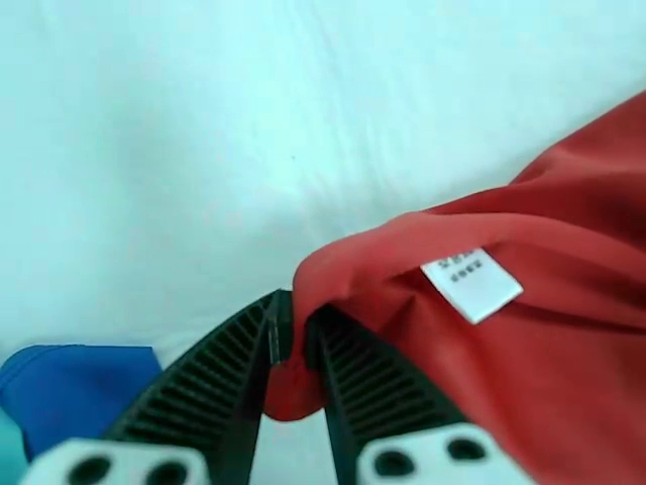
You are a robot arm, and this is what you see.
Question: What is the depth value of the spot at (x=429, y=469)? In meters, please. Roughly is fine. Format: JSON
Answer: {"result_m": 0.07}

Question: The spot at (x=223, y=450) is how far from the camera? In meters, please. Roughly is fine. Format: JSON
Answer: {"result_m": 0.08}

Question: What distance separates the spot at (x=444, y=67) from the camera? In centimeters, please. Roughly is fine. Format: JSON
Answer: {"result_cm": 15}

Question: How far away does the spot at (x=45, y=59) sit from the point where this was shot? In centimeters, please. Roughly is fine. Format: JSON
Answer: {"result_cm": 20}

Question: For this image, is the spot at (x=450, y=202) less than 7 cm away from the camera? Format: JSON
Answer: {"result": false}

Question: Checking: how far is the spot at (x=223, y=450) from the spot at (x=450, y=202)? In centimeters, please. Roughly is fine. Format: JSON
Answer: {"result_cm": 10}

